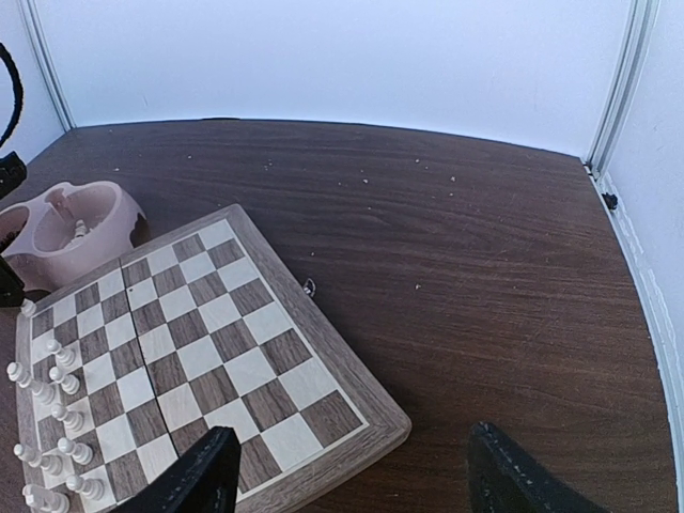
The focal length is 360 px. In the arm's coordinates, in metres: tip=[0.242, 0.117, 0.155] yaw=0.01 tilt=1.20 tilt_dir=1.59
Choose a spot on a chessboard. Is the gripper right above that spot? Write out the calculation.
Chessboard: at (193, 333)
Going straight down, the gripper lands at: (360, 502)
Offset right in the image ≈ -0.128 m
Offset up in the image ≈ 0.116 m
Image right, in the arm's axes = (cos(yaw), sin(yaw)) = (cos(0.01), sin(0.01)) = (1.000, 0.010)
Image up, in the arm's axes = (-sin(yaw), cos(yaw)) = (-0.010, 1.000)
Move = offset right * image right + offset up * image up = -0.128 * (1.000, 0.010) + 0.116 * (-0.010, 1.000) = (-0.129, 0.115) m
Target = tip + move = (0.242, 0.117) + (-0.129, 0.115) = (0.113, 0.232) m
Length of the move = sqrt((-0.129)^2 + 0.115^2) = 0.173 m
Lined up (within 0.02 m)? 0.173 >= 0.02, so no
